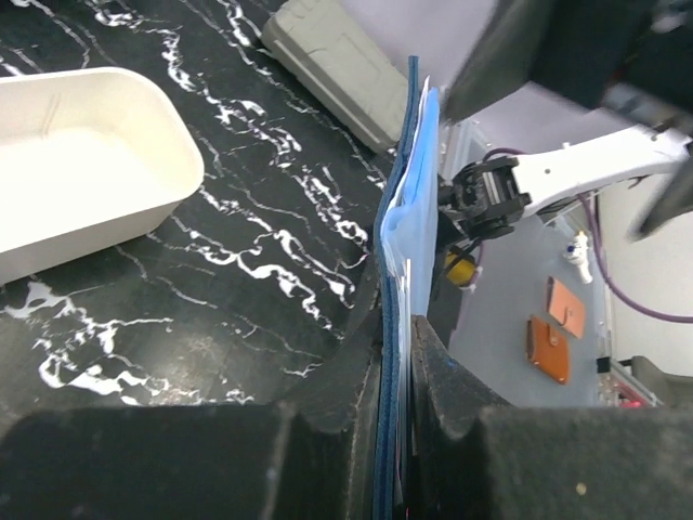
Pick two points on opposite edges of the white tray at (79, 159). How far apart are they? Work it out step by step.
True span ≈ 12.3 cm
Edge pixels: (63, 73), (80, 256)
Span in the image = sqrt((80 - 63)^2 + (256 - 73)^2) = 184 px
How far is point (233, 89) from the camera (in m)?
0.49
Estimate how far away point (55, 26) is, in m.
0.38
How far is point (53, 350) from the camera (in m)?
0.32
